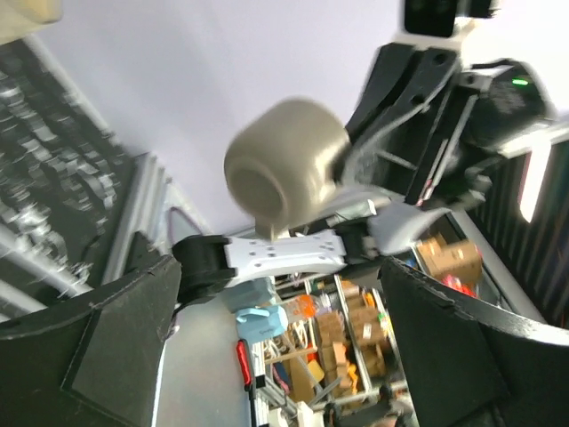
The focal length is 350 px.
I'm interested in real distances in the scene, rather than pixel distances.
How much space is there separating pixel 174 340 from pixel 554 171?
3.632 metres

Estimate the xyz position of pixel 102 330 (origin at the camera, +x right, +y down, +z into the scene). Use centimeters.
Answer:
(-4.5, 2.8, 8.4)

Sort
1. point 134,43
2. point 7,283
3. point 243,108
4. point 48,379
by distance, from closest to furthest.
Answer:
point 48,379, point 7,283, point 134,43, point 243,108

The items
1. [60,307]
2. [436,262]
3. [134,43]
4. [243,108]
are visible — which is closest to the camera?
[60,307]

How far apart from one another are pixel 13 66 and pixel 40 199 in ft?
0.585

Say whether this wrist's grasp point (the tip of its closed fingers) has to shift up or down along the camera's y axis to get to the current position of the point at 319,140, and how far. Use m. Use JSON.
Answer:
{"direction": "up", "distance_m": 0.061}

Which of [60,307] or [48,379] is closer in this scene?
[48,379]

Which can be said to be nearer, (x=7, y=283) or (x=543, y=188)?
(x=7, y=283)

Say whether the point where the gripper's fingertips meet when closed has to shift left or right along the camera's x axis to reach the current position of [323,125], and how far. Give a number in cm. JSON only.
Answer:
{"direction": "right", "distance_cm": 2.3}

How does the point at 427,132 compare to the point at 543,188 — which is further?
the point at 543,188

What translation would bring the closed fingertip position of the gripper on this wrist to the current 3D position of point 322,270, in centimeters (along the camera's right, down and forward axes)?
(5.9, 6.6, 39.8)

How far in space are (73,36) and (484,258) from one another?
14.948 ft

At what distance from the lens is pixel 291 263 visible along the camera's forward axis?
0.507 meters

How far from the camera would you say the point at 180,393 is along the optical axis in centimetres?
52.8

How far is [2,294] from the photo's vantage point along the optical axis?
32.0 cm

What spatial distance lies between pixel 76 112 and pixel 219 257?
314 millimetres

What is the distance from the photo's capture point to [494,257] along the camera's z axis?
13.445 ft

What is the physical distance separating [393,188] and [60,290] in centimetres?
37.2

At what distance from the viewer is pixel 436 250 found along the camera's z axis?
4.163m

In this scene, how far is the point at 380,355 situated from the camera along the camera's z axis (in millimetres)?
3534

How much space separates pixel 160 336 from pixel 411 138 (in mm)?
191

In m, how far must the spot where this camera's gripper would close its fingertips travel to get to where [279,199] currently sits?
0.054

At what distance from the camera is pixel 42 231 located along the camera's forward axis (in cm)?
38.7

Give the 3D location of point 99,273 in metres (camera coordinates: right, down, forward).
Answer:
(-0.248, 0.075, 0.457)

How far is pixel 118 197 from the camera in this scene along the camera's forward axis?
56.0cm

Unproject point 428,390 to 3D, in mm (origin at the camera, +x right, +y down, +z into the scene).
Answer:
(42, 51, 100)

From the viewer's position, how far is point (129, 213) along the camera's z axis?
577mm
